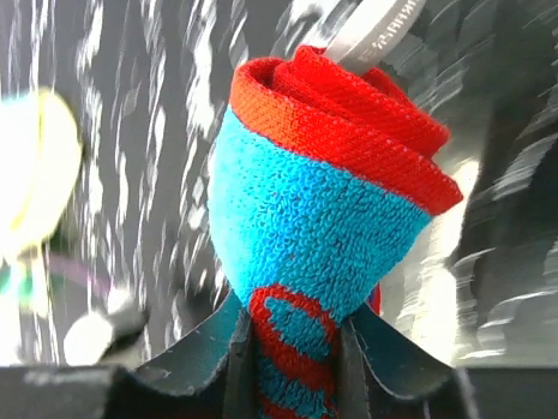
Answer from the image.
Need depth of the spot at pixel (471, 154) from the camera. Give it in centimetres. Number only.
21

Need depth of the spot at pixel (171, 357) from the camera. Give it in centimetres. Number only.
8

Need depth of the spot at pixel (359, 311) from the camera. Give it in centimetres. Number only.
11

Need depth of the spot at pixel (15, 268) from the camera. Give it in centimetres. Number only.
60

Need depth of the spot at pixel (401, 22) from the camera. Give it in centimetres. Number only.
10

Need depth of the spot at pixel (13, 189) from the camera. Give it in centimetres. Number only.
55

